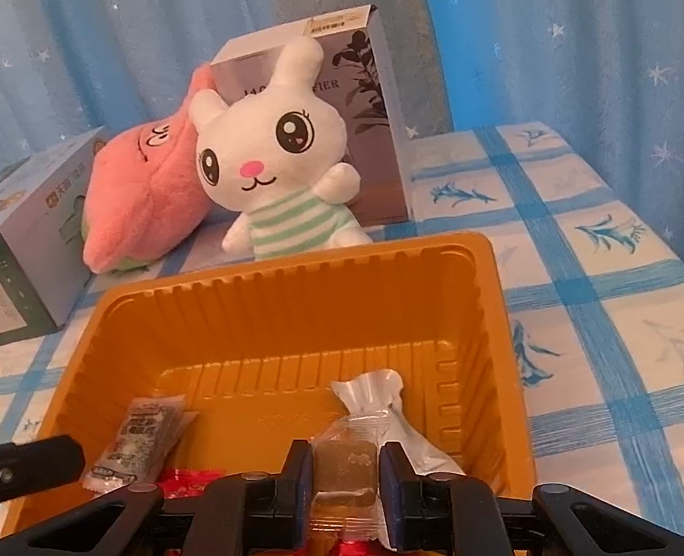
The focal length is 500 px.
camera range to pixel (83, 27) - 64.8 cm
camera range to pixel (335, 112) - 36.1 cm
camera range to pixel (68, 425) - 27.5 cm
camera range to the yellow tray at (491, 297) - 25.8 cm
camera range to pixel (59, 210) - 49.1 cm
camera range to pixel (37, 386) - 40.2 cm
